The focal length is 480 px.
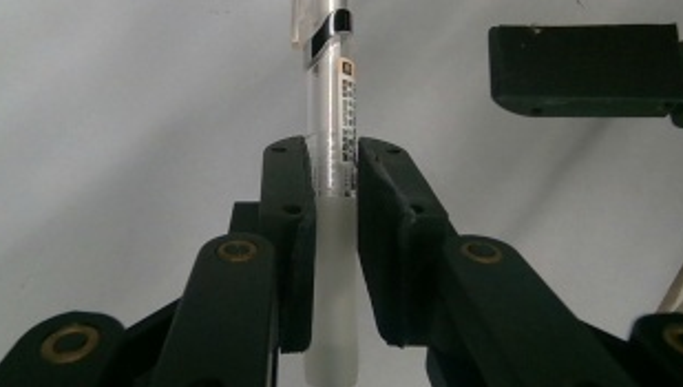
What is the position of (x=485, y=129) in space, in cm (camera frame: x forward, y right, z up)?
(20.9, 6.0, 2.8)

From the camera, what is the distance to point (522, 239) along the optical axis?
0.687 ft

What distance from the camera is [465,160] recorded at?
0.20 metres

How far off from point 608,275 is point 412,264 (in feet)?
0.60

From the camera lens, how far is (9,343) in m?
0.13

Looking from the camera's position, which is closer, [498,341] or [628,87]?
[498,341]

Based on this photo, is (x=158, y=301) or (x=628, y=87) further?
(x=158, y=301)

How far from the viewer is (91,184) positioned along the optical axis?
14.6 centimetres

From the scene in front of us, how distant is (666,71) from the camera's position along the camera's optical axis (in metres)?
0.12

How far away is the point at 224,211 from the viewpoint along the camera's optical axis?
0.16 metres

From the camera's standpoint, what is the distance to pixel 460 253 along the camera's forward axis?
76 mm

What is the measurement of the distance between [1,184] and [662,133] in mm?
290

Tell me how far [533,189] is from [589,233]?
0.04 metres

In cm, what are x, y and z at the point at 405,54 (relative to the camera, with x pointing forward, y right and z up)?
(19.8, 2.6, 5.7)

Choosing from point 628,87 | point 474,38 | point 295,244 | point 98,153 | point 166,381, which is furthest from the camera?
point 474,38

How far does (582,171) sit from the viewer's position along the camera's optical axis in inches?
8.97

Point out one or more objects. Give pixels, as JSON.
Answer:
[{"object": "clear-barrelled pen", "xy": [330, 98]}]
